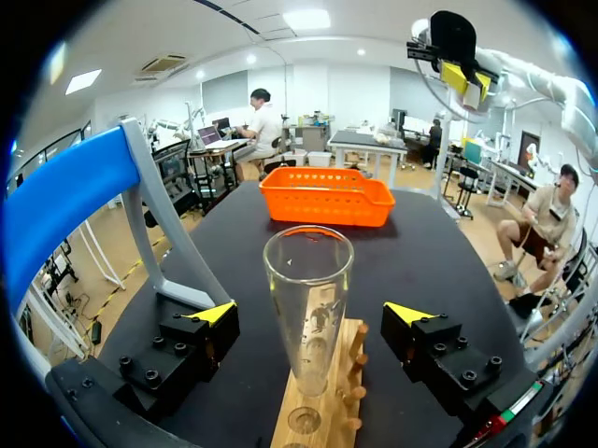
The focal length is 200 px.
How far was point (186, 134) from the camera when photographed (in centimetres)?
207.9

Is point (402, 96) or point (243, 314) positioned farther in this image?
point (402, 96)

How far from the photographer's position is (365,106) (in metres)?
4.070

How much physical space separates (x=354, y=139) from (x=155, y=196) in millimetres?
1888

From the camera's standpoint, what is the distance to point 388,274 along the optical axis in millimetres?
313

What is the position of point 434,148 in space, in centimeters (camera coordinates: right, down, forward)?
(281.4, -188.7, 347.4)

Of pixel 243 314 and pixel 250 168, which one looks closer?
pixel 243 314

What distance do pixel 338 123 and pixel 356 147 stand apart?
3576 mm

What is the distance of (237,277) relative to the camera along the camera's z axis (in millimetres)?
312

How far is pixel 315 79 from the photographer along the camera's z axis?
3.706m

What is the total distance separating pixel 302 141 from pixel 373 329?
3802mm

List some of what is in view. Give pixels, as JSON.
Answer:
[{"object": "test tube", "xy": [308, 281]}]

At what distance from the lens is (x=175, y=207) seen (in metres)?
1.156

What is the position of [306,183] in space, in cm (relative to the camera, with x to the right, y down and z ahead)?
(-0.7, -13.5, 52.6)

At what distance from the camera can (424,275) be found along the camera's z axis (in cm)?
30.3

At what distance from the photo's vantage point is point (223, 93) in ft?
13.888

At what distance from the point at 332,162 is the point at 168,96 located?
468.6cm

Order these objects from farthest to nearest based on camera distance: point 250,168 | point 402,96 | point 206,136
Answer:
point 402,96, point 250,168, point 206,136
